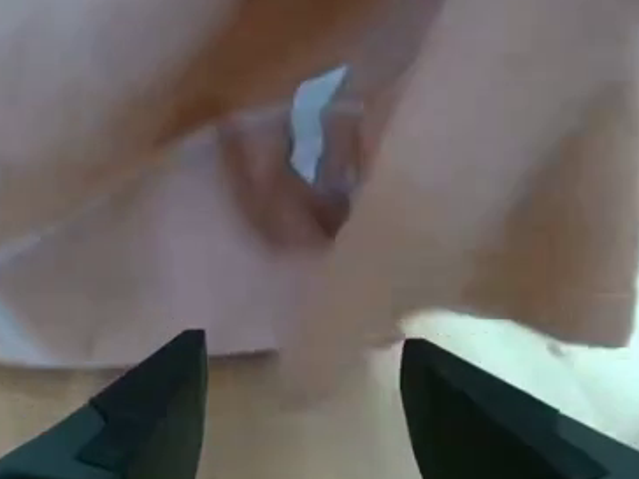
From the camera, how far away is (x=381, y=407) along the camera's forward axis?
0.761 ft

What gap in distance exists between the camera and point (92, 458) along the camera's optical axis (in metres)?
0.057

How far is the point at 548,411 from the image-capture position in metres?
0.080

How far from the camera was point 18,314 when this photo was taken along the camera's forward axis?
0.194 meters

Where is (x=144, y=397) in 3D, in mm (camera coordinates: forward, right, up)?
(73, -23, -21)

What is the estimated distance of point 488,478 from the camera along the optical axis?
0.076 metres

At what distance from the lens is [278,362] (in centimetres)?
23.3

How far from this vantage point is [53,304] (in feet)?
0.653

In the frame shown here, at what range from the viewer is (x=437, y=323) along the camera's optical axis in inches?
11.31

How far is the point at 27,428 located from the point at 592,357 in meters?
0.265

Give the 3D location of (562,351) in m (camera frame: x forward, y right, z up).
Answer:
(0.298, 0.120, -0.057)

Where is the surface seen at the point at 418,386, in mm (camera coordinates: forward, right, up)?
(97, 16, -25)

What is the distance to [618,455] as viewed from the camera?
68 mm

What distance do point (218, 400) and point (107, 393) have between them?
14.1 centimetres

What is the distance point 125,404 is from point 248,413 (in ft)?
0.473

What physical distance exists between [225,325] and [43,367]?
0.227 feet

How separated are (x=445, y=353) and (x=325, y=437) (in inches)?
4.89

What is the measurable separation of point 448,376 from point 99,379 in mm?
151
